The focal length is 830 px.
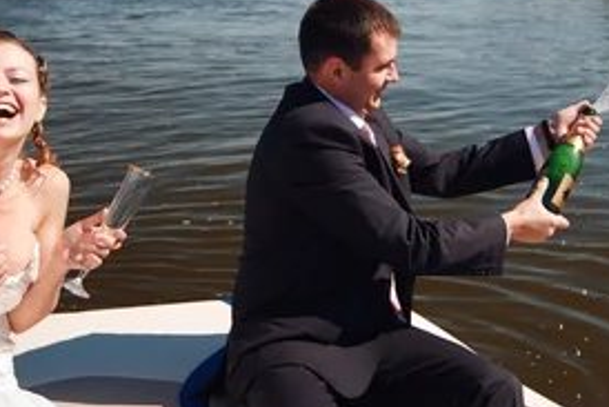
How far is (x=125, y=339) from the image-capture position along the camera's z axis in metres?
3.58

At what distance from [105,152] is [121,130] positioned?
1220 mm

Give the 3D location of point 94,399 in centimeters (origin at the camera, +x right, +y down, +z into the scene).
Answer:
(-77, 71, 310)

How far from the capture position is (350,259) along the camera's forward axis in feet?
9.87

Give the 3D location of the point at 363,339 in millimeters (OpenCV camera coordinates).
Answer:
(212, 481, 3024)

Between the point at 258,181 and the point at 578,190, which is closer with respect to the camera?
the point at 258,181

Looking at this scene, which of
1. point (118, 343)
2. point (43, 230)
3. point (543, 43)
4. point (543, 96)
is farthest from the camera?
point (543, 43)

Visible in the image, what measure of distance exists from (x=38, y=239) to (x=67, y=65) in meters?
15.7

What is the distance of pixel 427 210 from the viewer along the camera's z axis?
7.75 meters

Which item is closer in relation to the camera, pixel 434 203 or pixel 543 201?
pixel 543 201

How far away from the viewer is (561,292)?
610 cm

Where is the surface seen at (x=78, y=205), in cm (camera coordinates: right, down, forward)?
(-225, 1, 828)

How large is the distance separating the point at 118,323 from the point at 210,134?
287 inches

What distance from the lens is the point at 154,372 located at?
3.29 metres

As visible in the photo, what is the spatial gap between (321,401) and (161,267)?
429 centimetres

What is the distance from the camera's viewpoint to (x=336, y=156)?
2.83 meters

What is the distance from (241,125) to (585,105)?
827 centimetres

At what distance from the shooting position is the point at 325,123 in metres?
2.86

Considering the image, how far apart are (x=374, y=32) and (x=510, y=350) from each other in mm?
3202

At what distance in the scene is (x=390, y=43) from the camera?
2.92 metres

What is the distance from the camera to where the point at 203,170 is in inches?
365

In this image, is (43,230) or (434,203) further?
(434,203)

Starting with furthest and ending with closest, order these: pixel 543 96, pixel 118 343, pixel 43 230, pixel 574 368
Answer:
pixel 543 96 → pixel 574 368 → pixel 118 343 → pixel 43 230
